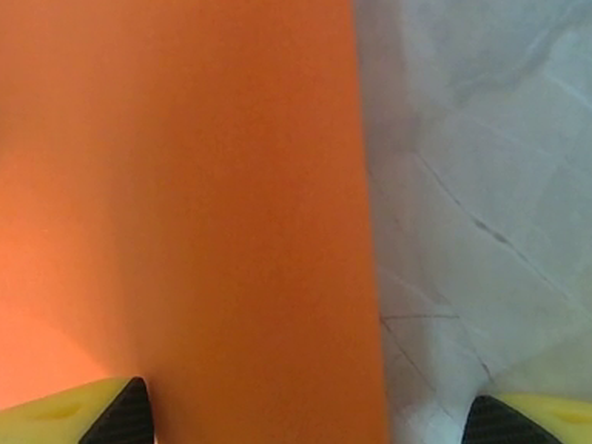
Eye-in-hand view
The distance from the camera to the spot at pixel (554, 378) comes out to eight centimetres.
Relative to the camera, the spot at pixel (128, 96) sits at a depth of nine centimetres.
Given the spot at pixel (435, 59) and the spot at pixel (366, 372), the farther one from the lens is the spot at pixel (366, 372).
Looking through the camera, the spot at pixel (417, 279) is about eight centimetres away.
